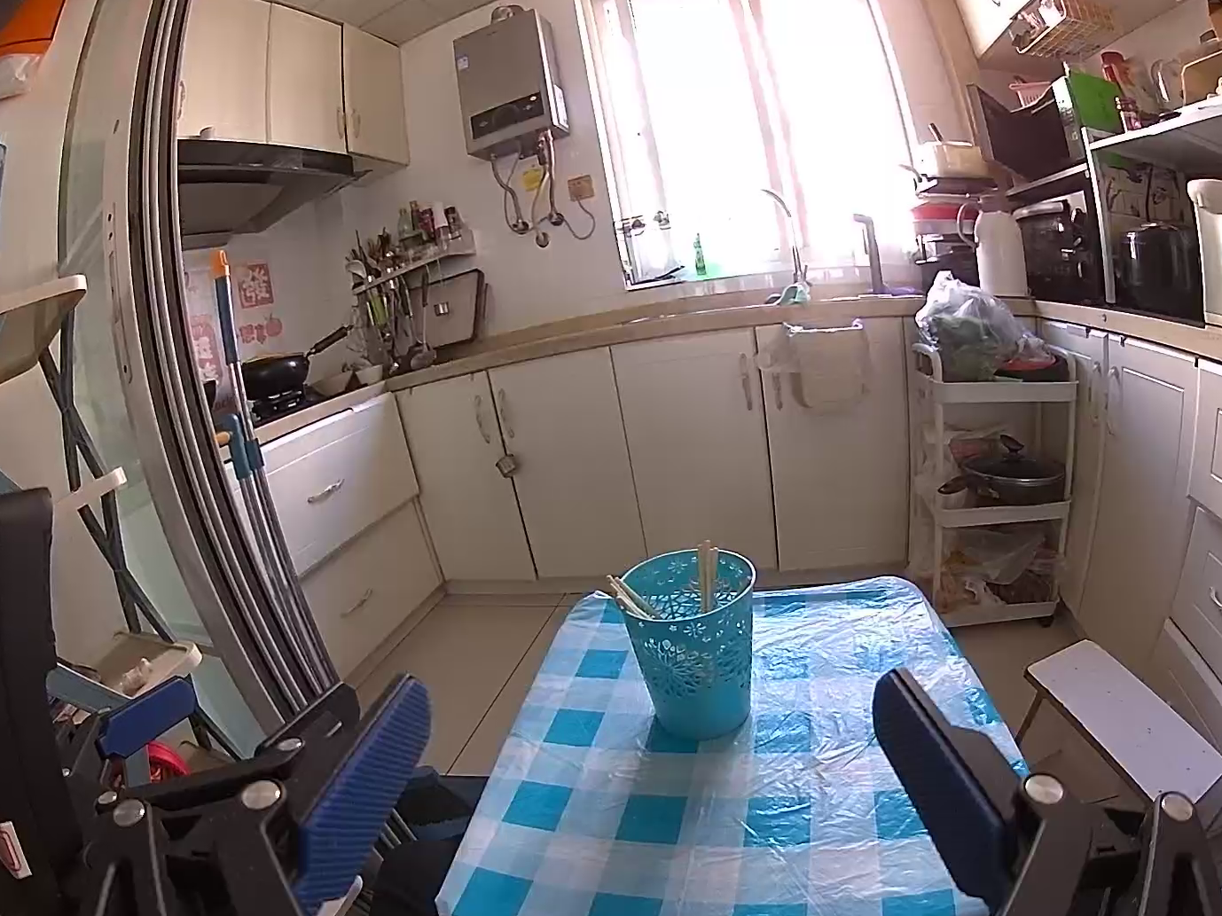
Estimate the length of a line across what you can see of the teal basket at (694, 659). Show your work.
Real span ~ 19.4 cm
Opposite edges: (683, 737), (690, 549)
Span in the image = sqrt((690 - 683)**2 + (737 - 549)**2) = 188 px
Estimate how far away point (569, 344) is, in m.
1.368
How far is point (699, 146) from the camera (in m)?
1.570
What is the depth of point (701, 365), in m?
1.317
